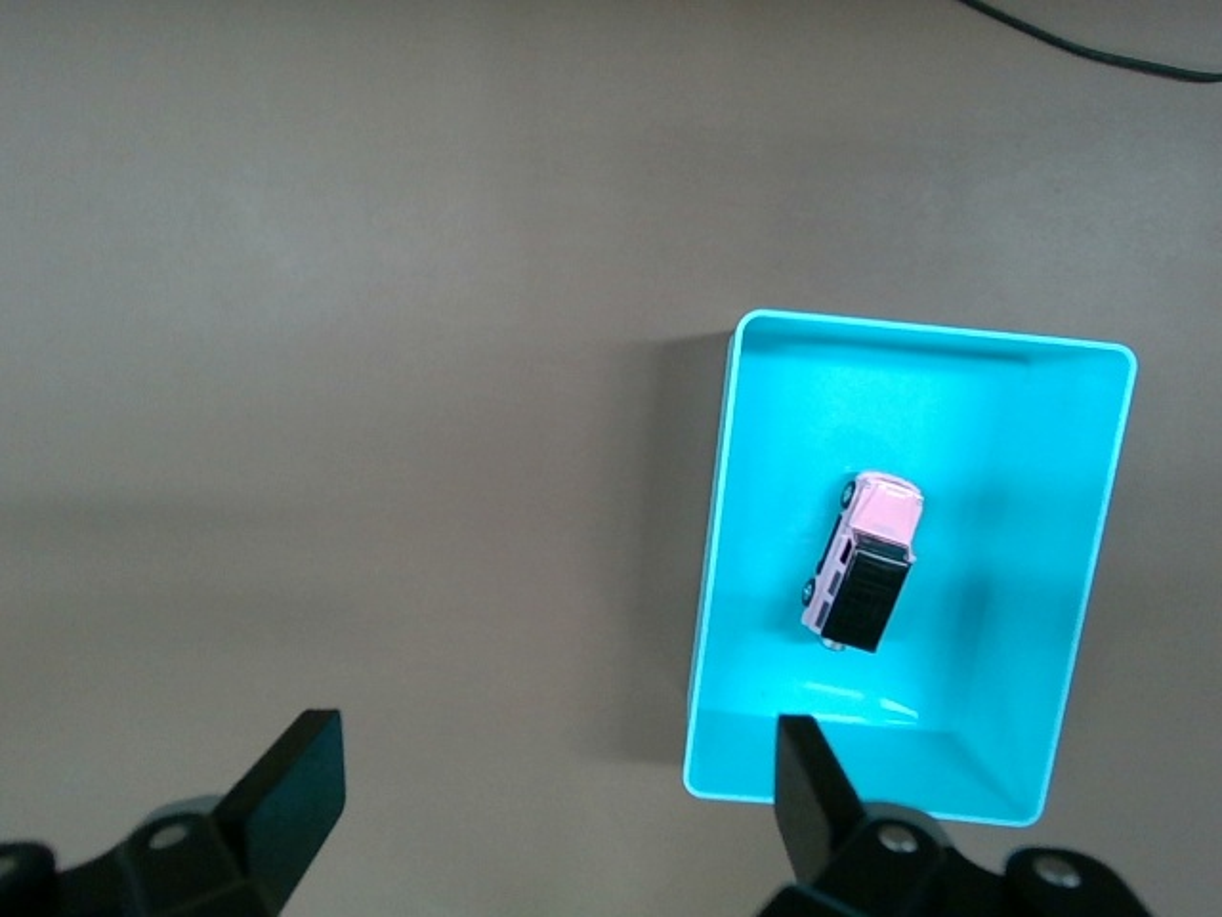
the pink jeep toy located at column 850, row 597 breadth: 6cm
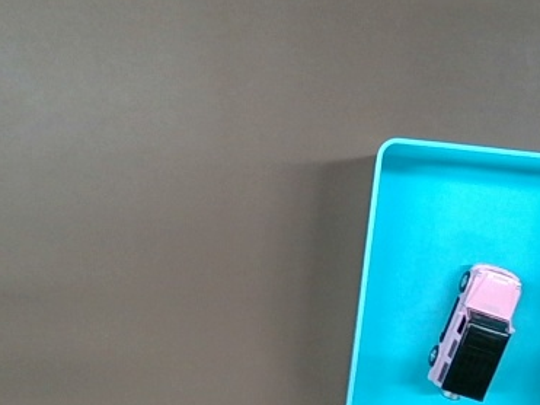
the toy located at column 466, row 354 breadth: 6cm
